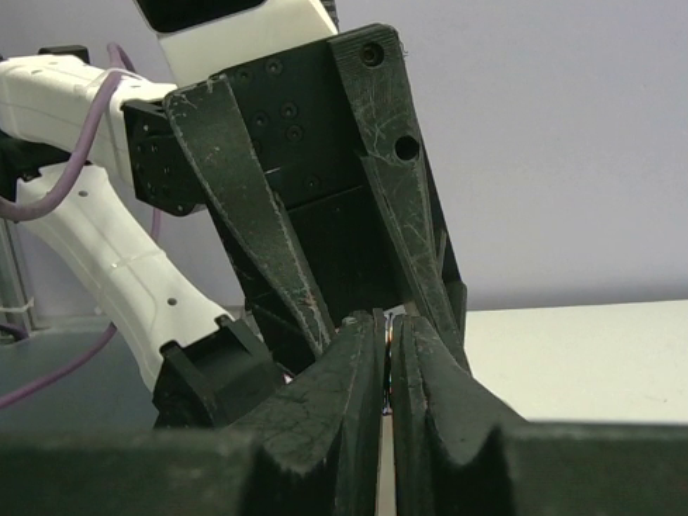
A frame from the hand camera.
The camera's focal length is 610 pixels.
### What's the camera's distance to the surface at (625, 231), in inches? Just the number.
29.8

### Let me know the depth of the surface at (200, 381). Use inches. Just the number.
16.7

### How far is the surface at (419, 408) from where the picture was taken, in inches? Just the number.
3.7

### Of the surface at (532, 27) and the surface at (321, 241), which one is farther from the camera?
surface at (532, 27)

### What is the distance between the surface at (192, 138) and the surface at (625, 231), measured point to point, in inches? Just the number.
27.5

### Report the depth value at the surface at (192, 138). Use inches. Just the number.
7.5

